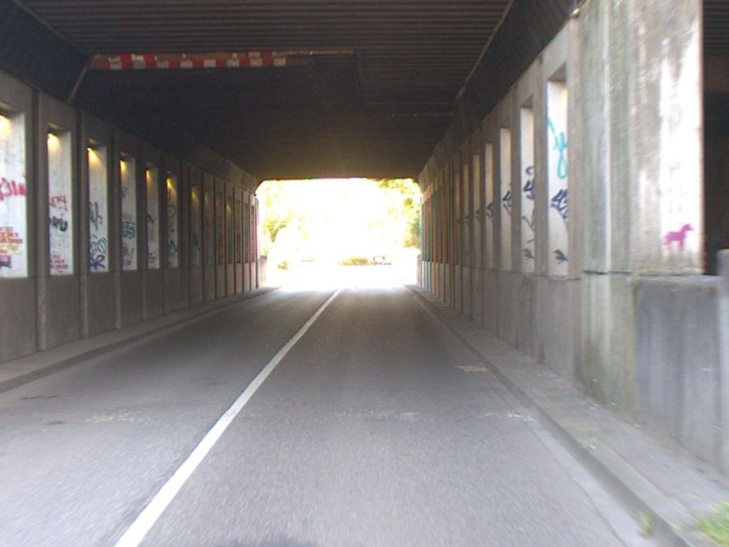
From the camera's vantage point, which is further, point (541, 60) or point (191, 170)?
point (191, 170)

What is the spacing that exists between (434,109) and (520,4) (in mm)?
15433

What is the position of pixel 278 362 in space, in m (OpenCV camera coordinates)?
(-1.20, 1.18, 19.24)

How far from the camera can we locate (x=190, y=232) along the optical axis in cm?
3836

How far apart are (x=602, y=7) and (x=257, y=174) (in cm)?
4254

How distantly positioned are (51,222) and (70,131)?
233 cm

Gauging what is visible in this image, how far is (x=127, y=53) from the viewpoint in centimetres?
2321

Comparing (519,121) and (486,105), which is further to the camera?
(486,105)

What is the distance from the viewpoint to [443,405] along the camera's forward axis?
14.1 m

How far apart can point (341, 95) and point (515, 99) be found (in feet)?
24.5

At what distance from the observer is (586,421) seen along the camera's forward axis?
11790mm

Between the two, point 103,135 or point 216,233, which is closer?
point 103,135

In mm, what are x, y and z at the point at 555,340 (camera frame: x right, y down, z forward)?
(2326, 767, 16643)

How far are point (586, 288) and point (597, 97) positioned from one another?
1.96 m

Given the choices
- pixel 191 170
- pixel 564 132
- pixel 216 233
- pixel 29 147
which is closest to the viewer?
pixel 564 132

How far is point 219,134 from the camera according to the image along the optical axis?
36.3m

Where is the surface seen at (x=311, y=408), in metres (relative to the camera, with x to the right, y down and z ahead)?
(-0.53, 1.29, 13.77)

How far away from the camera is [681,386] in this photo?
9.84 meters

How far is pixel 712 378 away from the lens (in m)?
8.97

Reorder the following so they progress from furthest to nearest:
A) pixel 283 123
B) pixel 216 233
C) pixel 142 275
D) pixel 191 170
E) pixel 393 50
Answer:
pixel 216 233
pixel 191 170
pixel 283 123
pixel 142 275
pixel 393 50

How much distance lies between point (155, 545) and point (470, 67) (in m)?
19.3

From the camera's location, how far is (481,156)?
27.4 meters

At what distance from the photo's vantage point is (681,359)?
32.3 ft
